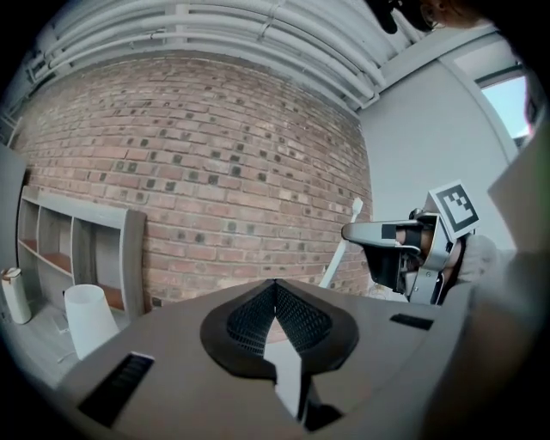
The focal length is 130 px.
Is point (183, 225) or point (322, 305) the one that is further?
point (183, 225)

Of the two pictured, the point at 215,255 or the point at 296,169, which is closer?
the point at 215,255

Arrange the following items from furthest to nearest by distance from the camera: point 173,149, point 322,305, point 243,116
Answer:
point 243,116 > point 173,149 > point 322,305

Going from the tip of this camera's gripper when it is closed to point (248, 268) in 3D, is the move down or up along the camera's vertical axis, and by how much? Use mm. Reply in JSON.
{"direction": "down", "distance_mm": 154}

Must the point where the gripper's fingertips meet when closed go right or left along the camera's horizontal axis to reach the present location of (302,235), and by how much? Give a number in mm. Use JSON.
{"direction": "right", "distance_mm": 126}

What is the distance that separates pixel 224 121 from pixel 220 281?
71.4 cm

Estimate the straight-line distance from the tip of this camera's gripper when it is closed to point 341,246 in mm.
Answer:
119

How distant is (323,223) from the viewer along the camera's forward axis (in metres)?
0.686

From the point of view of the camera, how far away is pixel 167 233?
1.313 feet

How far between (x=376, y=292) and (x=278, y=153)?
1212 mm

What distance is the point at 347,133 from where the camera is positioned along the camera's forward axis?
89.4cm

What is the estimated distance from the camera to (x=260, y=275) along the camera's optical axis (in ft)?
1.734

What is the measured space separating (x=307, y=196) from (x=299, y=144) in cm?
30.3

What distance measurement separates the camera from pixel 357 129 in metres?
0.981

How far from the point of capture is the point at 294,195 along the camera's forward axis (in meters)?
0.624

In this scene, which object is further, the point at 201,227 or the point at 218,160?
the point at 218,160

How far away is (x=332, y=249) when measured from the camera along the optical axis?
0.699 m

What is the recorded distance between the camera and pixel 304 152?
677 mm

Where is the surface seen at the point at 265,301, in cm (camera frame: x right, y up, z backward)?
(-0.6, -6.1, -8.6)

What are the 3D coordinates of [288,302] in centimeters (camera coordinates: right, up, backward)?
(0.9, -5.8, -8.1)

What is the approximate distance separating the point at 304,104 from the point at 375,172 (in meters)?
0.800

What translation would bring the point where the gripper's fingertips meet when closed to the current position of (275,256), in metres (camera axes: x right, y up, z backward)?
(-0.005, -0.116, -0.452)

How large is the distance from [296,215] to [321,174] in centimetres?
31.0

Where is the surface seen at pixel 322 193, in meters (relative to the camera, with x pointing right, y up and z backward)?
(0.271, 0.140, -0.701)

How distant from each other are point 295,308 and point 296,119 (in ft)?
2.997

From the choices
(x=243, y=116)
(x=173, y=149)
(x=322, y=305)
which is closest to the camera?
(x=322, y=305)

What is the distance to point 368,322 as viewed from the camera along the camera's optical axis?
4.1 cm
